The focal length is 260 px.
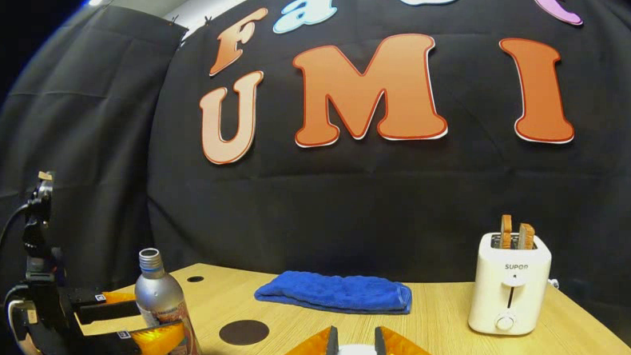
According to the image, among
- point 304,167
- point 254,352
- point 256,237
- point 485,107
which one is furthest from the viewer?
point 256,237

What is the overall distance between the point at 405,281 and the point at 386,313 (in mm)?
168

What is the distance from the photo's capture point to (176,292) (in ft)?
0.775

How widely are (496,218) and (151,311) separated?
0.639m

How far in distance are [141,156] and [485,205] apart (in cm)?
137.0

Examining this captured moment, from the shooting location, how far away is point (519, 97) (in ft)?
1.298

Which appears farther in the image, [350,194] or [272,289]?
[350,194]

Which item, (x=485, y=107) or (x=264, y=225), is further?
(x=264, y=225)

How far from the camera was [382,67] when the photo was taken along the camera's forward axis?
56.9 cm

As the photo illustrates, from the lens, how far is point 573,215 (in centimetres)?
33.9

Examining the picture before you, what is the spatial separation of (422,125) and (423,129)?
0.035 ft

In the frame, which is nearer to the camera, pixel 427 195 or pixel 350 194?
pixel 427 195

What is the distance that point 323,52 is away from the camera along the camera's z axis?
0.670 metres

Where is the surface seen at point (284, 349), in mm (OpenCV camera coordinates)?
(-62, 307, 322)

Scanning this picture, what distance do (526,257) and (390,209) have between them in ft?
1.130

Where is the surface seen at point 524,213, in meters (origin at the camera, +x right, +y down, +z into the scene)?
(0.448, 0.068, 0.411)

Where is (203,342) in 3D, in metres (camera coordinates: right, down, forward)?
(-0.220, 0.316, 0.334)

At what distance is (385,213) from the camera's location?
0.579 m

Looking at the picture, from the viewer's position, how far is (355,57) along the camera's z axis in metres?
0.616

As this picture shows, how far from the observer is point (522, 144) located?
1.324ft

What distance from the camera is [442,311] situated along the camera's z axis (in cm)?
38.7

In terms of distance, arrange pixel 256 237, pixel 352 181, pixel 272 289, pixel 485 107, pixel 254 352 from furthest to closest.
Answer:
1. pixel 256 237
2. pixel 352 181
3. pixel 272 289
4. pixel 485 107
5. pixel 254 352

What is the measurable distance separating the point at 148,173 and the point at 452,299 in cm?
135.3
